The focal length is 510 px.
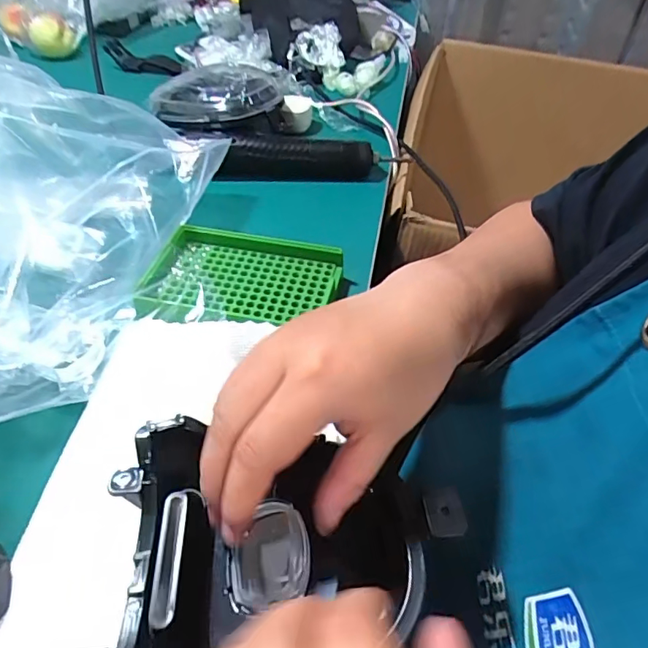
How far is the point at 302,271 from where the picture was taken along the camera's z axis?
396 mm

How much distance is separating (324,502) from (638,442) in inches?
5.00

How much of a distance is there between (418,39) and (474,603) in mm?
780

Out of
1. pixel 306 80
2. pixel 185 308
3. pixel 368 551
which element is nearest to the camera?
pixel 368 551

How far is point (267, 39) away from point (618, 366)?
651 millimetres

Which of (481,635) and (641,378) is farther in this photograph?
(481,635)

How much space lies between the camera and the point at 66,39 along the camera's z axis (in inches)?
28.28

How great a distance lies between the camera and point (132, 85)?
0.757 m

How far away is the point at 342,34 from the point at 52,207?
0.441 m

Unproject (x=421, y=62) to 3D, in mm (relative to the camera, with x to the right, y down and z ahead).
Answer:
(144, -386, 748)

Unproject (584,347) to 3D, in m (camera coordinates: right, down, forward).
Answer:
(0.119, 0.011, 0.231)

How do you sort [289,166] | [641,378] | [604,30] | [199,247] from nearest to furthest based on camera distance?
1. [641,378]
2. [199,247]
3. [289,166]
4. [604,30]

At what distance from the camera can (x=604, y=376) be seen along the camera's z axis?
0.717 feet

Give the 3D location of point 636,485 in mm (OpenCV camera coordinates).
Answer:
(119, 61, 193)

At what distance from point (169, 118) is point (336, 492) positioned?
445 millimetres

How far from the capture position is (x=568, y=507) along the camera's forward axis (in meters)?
0.218

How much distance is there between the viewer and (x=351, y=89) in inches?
25.78

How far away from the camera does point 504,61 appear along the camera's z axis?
83.8 centimetres

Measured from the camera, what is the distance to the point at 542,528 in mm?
226

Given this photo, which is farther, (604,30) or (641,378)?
(604,30)

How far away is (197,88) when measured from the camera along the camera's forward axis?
0.508 metres

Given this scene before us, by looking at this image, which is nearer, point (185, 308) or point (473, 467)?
point (473, 467)

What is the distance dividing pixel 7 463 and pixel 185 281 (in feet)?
0.540
